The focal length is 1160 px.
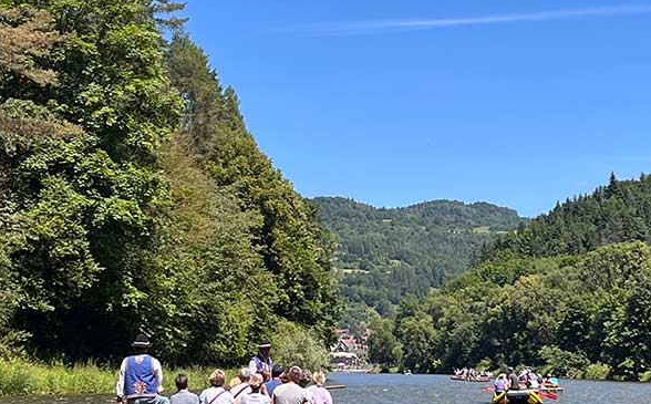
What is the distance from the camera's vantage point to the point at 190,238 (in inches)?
2445

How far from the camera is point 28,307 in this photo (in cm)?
4761

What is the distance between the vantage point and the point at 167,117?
2056 inches

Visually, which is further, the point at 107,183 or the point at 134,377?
the point at 107,183

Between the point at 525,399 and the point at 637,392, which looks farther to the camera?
the point at 637,392

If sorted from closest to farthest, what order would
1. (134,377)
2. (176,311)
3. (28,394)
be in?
(134,377), (28,394), (176,311)

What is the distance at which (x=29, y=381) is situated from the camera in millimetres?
44477

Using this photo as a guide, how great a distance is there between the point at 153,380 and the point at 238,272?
47079mm

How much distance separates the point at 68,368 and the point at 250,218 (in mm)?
27729

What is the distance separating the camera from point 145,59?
5141cm

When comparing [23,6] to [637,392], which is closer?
[23,6]

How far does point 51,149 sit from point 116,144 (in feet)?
12.0

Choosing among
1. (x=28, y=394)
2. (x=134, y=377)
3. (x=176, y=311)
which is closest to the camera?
(x=134, y=377)

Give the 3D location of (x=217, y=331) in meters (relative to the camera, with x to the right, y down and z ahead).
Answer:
(-5.92, 7.12, 64.07)

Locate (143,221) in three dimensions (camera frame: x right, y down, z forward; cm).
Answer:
(-754, 83, 4859)

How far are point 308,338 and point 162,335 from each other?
2191 centimetres

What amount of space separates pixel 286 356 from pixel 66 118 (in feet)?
91.8

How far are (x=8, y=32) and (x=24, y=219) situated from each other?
22.7 ft

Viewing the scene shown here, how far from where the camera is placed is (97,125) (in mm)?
48507

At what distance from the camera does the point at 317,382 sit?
27.5 meters

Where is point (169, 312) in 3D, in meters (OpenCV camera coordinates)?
(-7.19, 5.12, 54.07)

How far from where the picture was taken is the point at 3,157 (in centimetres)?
4666

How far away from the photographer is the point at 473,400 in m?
59.9
